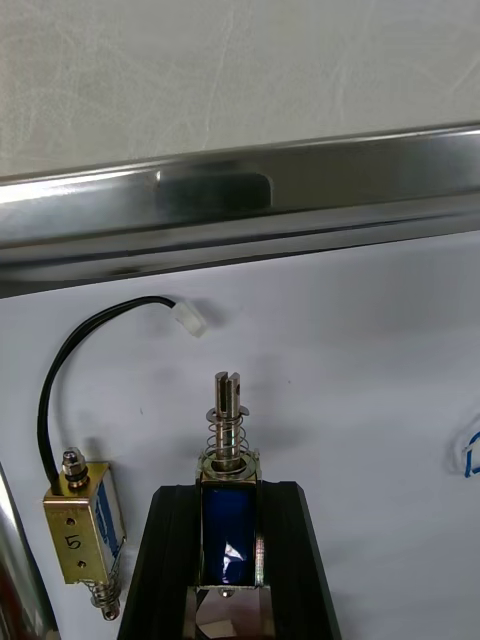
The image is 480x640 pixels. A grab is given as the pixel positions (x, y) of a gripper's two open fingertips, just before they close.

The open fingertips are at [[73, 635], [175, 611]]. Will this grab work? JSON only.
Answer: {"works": false, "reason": "slips"}

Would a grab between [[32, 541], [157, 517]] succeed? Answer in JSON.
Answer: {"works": true}

